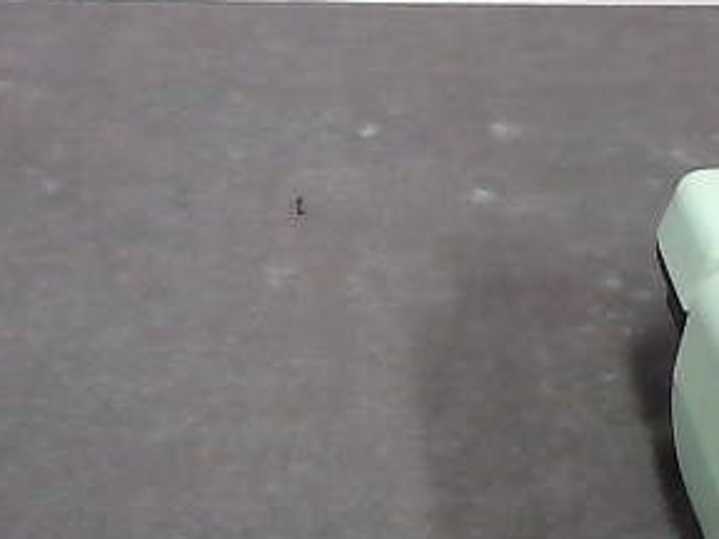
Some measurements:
Please report the distance between the lens and the spot at pixel <260, 270>.
A: 698 mm B: 415 mm
B
camera to the spot at pixel <270, 260> distance pls
A: 422 mm B: 873 mm
A
does the camera sit more than 360 mm from the spot at pixel <278, 98>
A: Yes B: No
A
Please report the distance between the lens and the spot at pixel <111, 325>.
A: 134 mm B: 383 mm C: 227 mm
B
